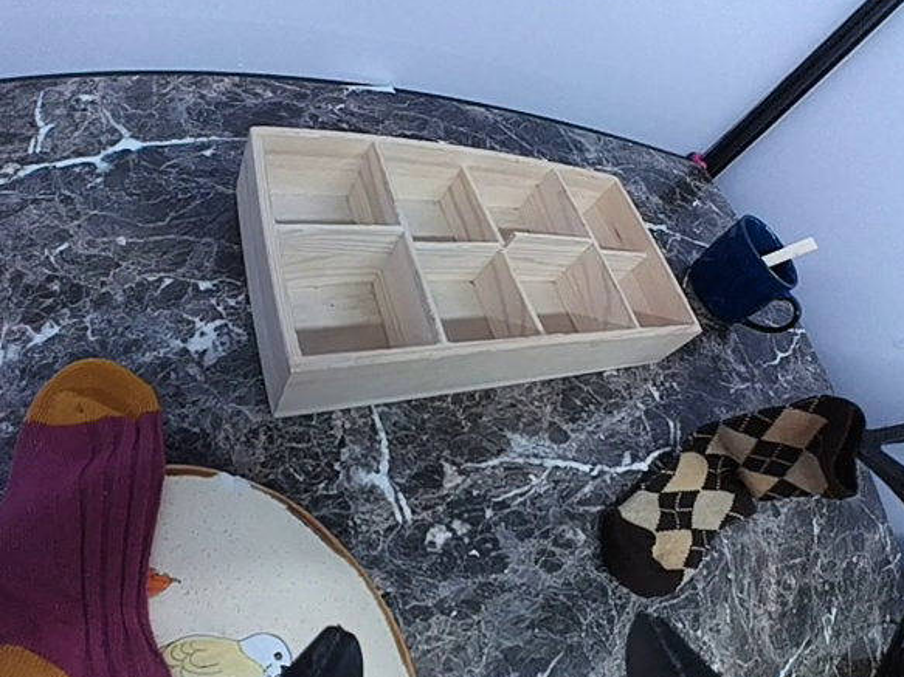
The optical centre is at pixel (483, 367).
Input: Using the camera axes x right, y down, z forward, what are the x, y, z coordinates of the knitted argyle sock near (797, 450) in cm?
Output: (21.0, 5.5, 31.1)
